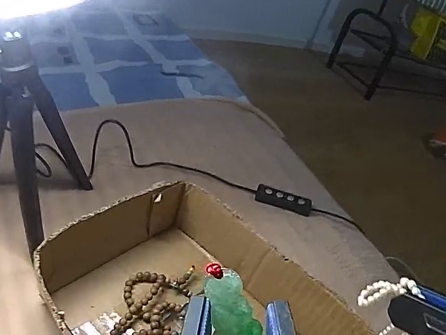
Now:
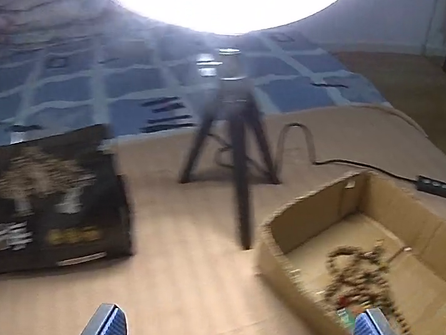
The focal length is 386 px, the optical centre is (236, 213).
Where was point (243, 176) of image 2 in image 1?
[31, 185]
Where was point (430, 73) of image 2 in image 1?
[311, 68]
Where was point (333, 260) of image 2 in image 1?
[132, 290]
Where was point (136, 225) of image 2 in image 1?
out of view
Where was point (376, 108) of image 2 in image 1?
[228, 102]
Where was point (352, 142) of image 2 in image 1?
[188, 141]
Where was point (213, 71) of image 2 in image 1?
out of view
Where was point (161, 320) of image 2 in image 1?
out of view
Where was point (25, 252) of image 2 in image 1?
out of view
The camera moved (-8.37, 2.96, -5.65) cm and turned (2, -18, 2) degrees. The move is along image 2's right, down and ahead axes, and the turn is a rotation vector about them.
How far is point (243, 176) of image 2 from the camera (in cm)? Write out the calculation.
Match in image 1: (31, 185)
Lens distortion: too large to triangulate
Depth ≈ 38.7 cm
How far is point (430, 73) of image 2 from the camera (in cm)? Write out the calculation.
Match in image 1: (311, 68)
Lens distortion: too large to triangulate
Depth ≈ 165.4 cm
